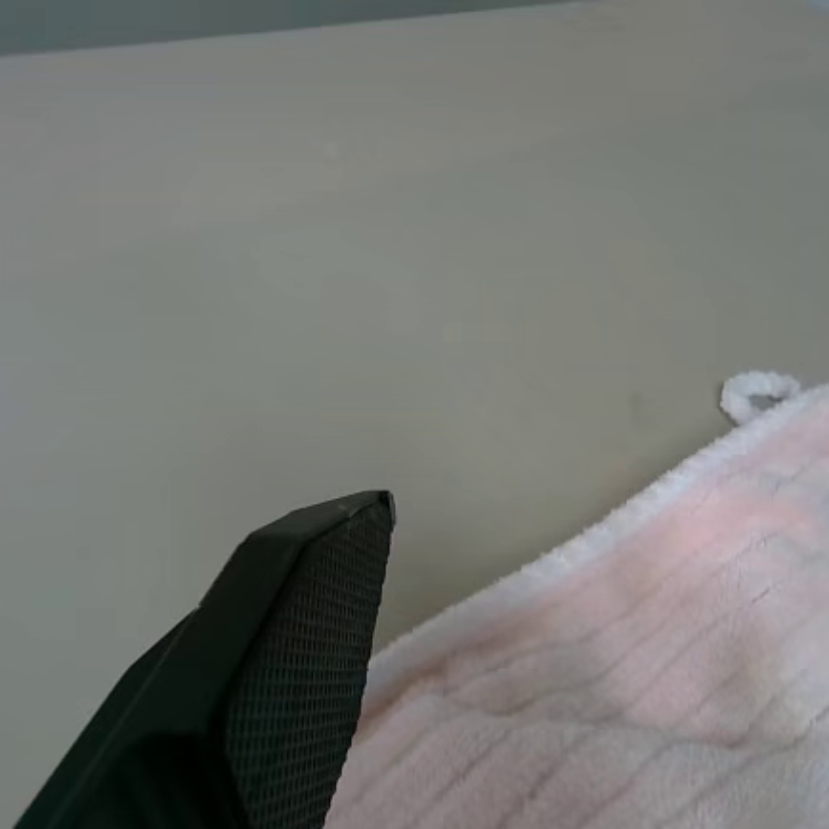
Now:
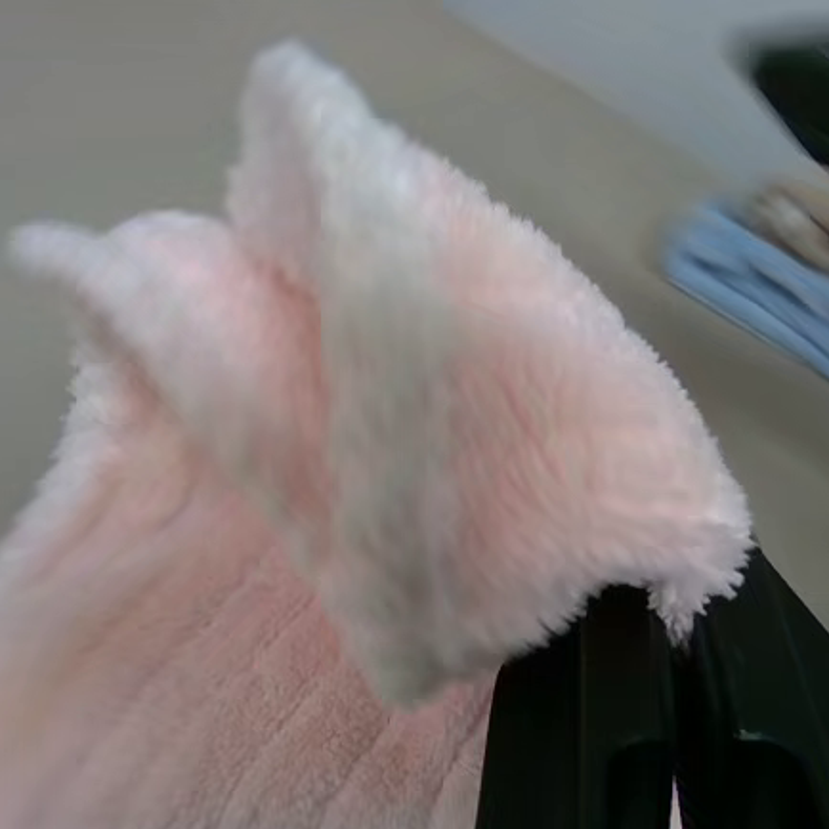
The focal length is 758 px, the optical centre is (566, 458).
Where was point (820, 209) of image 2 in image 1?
out of view
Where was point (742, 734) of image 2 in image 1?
on the gripper
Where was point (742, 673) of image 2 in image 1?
on the gripper
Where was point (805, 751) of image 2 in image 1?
on the gripper
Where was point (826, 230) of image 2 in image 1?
out of view
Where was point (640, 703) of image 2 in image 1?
on the gripper
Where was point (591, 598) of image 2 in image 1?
out of view
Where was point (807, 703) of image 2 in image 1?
on the gripper
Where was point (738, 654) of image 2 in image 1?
on the gripper
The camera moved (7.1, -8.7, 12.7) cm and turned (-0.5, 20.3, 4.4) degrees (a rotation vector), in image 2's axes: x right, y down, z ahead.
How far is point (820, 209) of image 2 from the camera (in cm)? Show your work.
Match in image 1: out of view, so can't triangulate
Depth: about 46.4 cm
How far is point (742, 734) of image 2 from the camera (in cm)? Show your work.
Match in image 1: it moves with the camera, so can't triangulate
Depth: about 5.9 cm
